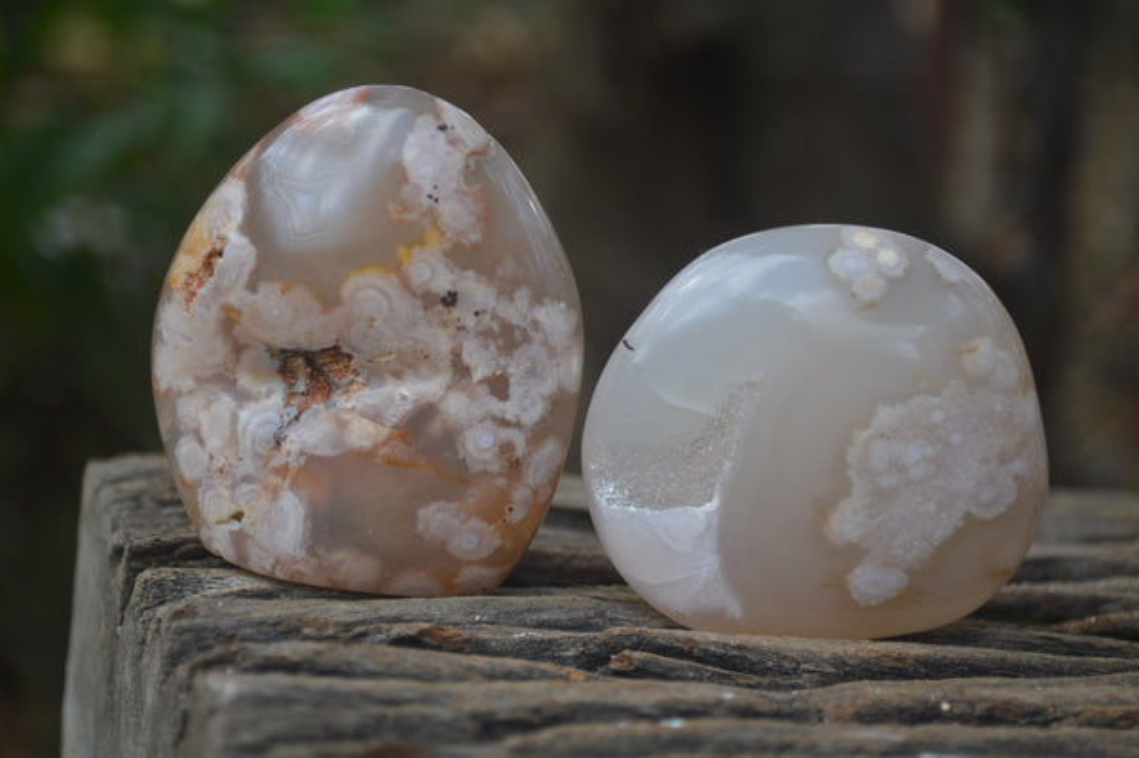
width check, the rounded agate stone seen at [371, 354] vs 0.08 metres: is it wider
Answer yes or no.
No
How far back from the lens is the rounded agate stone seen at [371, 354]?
28.1 centimetres
